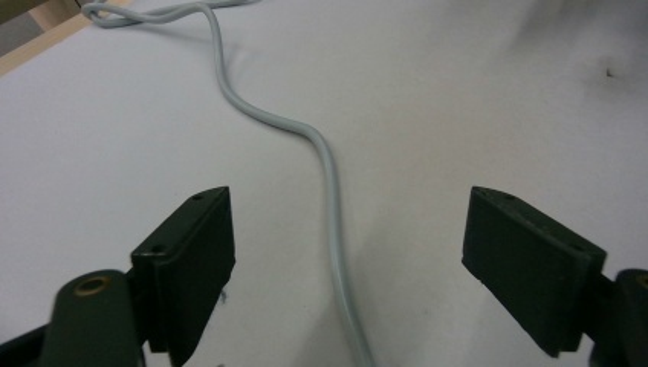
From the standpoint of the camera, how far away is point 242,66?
28.0 centimetres

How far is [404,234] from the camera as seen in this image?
0.17m

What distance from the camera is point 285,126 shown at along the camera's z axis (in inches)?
8.84

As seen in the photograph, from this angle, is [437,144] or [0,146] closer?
[437,144]

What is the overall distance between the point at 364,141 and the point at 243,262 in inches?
4.18

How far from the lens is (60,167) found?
0.748ft

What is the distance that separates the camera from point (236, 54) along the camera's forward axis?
29.1 centimetres

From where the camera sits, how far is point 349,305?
155 mm

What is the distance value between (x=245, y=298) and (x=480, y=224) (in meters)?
0.12

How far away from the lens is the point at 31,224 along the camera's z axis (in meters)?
0.20

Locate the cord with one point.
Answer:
(332, 199)

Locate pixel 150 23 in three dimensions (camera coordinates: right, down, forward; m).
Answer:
(-0.179, -0.165, 0.339)

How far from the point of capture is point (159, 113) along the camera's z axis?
25.2cm

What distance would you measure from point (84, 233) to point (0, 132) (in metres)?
0.14

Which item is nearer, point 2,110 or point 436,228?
point 436,228

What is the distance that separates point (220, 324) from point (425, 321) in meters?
0.10

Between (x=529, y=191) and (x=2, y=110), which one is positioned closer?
(x=529, y=191)

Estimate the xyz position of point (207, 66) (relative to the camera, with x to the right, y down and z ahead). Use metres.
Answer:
(-0.101, -0.101, 0.284)
